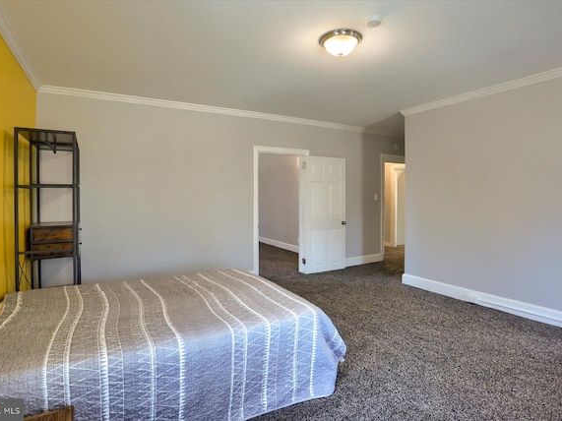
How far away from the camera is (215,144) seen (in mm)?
4194

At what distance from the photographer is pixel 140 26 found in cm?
216

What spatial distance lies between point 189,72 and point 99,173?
1605 millimetres

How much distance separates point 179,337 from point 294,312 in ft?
2.24

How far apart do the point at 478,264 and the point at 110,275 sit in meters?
4.31

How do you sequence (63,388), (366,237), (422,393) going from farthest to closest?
(366,237), (422,393), (63,388)

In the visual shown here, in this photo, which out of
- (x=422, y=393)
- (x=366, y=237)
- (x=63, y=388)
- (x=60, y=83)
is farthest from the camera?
(x=366, y=237)

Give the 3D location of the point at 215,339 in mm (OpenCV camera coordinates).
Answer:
(-342, 666, 1591)

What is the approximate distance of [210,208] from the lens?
417cm

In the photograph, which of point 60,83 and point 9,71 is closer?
point 9,71

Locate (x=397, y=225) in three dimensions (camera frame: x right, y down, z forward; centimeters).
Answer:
(288, 38, 785)

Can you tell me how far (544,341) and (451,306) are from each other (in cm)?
92

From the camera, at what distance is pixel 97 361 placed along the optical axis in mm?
1352

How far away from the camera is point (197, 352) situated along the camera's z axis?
1.53m

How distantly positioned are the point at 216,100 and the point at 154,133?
0.87 m

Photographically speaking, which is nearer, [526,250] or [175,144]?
[526,250]

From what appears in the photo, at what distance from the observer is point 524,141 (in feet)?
10.9

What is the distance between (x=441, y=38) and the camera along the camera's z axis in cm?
242

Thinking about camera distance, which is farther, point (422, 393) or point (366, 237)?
point (366, 237)

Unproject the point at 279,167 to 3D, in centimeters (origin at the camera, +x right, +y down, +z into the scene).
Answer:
(-6, -106, 773)

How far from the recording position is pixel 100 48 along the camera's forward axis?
246cm

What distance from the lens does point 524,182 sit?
3332 mm

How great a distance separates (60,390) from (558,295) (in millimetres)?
4056
